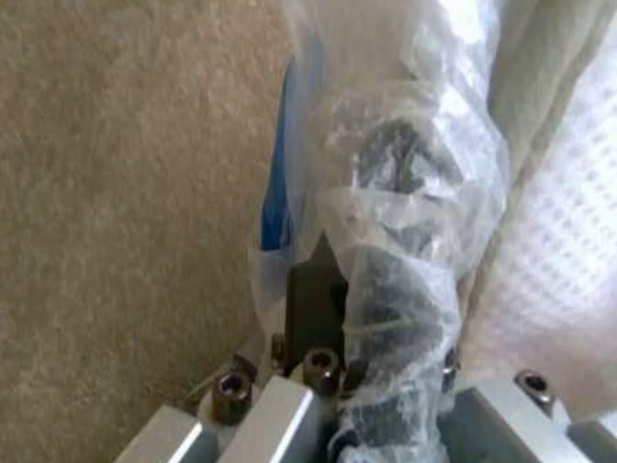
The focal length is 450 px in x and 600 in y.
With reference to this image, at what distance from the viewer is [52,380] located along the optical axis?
33.6 centimetres

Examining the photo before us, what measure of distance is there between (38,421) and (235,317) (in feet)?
0.524

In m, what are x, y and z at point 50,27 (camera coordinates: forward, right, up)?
(0.389, -0.224, 0.133)

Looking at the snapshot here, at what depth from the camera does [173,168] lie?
0.394m

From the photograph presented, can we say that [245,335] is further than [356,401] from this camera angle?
Yes

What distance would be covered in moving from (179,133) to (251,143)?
6.4cm

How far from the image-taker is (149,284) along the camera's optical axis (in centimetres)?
36.9

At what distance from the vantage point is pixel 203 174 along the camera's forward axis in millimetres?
400

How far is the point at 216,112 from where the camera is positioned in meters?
0.415

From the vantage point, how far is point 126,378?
0.350 m

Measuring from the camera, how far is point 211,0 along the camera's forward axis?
437mm

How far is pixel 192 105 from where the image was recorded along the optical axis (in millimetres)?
410

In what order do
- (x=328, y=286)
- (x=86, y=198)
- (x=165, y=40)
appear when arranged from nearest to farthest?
(x=328, y=286) → (x=86, y=198) → (x=165, y=40)

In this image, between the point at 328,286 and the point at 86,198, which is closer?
the point at 328,286

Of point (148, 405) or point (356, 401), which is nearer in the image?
point (356, 401)

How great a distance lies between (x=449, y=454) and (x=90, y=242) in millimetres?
338

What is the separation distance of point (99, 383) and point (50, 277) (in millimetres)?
74

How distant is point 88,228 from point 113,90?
0.095 m

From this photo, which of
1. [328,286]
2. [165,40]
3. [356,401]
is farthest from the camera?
[165,40]

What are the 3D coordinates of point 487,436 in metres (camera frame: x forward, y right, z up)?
(0.089, 0.036, -0.031)

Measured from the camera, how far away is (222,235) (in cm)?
39.4

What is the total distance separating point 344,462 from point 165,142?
34.9 centimetres

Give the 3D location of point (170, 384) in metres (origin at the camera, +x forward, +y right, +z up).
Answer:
(0.358, -0.112, -0.093)
